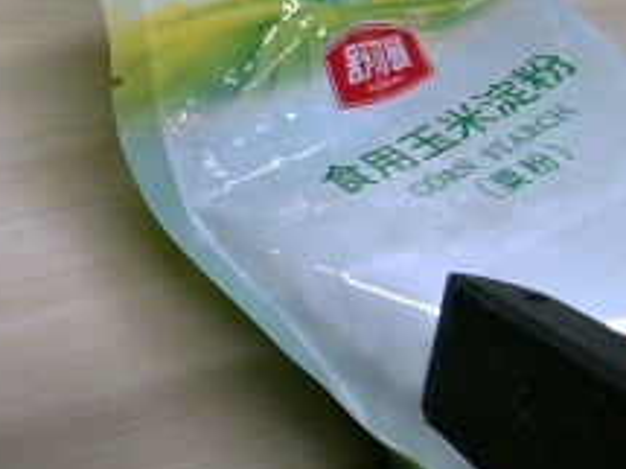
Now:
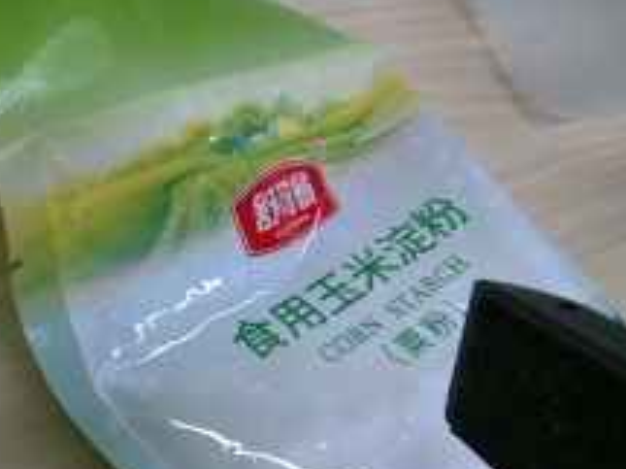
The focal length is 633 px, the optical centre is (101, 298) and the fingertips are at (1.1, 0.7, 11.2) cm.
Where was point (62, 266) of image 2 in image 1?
[159, 92]
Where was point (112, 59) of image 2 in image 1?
out of view
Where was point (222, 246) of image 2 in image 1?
[313, 93]
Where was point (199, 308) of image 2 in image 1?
[290, 148]
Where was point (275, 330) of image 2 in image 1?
[364, 172]
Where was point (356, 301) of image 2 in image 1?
[450, 148]
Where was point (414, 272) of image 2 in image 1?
[514, 121]
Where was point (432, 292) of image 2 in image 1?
[532, 138]
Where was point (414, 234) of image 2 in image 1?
[515, 89]
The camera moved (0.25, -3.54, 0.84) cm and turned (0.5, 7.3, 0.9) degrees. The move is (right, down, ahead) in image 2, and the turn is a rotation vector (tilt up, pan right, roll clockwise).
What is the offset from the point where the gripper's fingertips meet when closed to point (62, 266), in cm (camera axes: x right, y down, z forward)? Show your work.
In image 1: (159, 92)
Lens distortion: small
Without the rotation = (159, 92) rotated by (-0.5, -7.3, -0.9) degrees = (75, 98)
Parallax in y = 98 - 266 = -168 px
Pixels from centre = 98 - 298 = -200 px
Depth = (focal length * move down - pixels from centre * move ahead) / parallax = (633 * (-3.54) - (-200) * 0.84) / (-168) = (-2240.82 - (-168)) / (-168) = -2072.82 / (-168) = 12.3 cm
Right of the camera = (x - centre x) * depth / focal length = (62 - 101) * 12.3 / 633 = -0.8 cm
Down from the camera = (y - centre y) * depth / focal length = (266 - 298) * 12.3 / 633 = -0.6 cm
From the fingertips = (right, down, depth) - fingertips = (-0.8, -0.6, 12.3) - (1.1, 0.7, 11.2) = (-1.9, -1.3, 1.1) cm
Between the fingers? maybe
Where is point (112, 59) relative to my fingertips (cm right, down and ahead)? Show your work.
In image 1: out of view, so can't triangulate
Estimated depth ~ 13.7 cm
Right of the camera = (x - centre x) * depth / focal length = (112 - 101) * 13.7 / 633 = 0.2 cm
Down from the camera = (y - centre y) * depth / focal length = (59 - 298) * 13.7 / 633 = -5.2 cm
From the fingertips = (right, down, depth) - fingertips = (0.2, -5.2, 13.7) - (1.1, 0.7, 11.2) = (-0.9, -5.9, 2.5) cm
Between the fingers? no
